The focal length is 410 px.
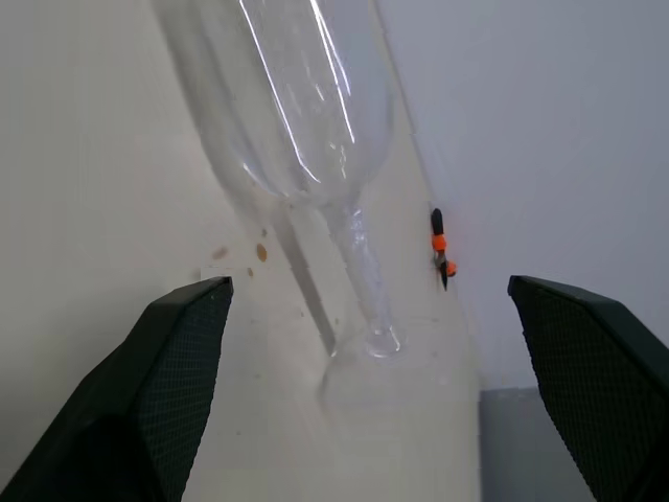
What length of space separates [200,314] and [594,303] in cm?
7.2

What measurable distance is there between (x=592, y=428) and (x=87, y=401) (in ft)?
0.269

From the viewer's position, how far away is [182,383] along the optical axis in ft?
0.231

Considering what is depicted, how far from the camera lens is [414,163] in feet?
1.995

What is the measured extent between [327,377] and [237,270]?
0.274 feet

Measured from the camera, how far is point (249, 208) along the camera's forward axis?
173 millimetres

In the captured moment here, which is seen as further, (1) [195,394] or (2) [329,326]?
(2) [329,326]

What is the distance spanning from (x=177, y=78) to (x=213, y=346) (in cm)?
10.5

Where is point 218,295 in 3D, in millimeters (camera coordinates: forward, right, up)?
(94, -25, -11)

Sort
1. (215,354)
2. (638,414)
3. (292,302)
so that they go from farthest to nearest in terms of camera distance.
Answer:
(292,302)
(215,354)
(638,414)

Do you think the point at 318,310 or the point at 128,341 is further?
the point at 318,310

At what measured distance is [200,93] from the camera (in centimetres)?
15.8

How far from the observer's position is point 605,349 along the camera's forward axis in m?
0.067

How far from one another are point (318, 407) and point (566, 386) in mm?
137

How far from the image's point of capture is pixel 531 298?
0.092 meters

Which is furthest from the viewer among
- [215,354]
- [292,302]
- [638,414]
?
[292,302]

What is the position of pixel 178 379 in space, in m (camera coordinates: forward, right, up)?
(0.069, -0.025, -0.022)

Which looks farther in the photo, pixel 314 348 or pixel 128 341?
pixel 314 348

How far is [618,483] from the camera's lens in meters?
0.066

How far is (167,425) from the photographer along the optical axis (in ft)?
0.213

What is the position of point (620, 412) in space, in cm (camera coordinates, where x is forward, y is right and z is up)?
(6.5, 4.6, -2.6)

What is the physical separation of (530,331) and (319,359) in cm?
12.9

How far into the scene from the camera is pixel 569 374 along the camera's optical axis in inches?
3.07
